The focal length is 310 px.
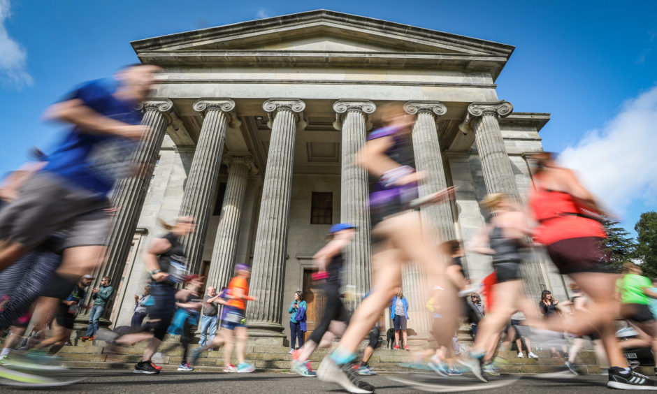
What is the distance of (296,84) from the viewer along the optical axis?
14047mm

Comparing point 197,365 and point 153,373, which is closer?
point 153,373

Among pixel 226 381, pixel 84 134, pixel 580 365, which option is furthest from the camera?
pixel 580 365

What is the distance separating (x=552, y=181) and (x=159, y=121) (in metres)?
14.2

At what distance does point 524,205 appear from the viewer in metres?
12.9

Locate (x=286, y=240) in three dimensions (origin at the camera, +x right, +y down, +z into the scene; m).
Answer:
(-1.54, 1.59, 11.28)

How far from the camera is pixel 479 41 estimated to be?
1474 cm

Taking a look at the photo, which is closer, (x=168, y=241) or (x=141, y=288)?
(x=168, y=241)

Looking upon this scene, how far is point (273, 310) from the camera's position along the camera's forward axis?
9852mm

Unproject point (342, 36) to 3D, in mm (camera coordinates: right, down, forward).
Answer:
(685, -8062, 15547)

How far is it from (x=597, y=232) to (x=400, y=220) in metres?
1.95

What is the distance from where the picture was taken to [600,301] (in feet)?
9.16

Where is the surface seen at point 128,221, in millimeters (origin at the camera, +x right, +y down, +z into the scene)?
(-7207, 871, 11172)

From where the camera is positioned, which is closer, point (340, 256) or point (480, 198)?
point (340, 256)

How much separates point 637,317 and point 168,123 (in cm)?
1573

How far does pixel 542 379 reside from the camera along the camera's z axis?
4449 millimetres

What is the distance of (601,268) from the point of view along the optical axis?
2.76 metres

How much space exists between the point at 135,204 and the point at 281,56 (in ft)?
29.2

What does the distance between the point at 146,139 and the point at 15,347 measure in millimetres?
11207

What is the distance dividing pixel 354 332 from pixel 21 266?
2611mm

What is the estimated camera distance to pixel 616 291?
2791 mm

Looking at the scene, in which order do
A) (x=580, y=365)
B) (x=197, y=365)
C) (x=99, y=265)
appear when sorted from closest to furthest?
1. (x=580, y=365)
2. (x=197, y=365)
3. (x=99, y=265)

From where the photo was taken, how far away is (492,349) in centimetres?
344
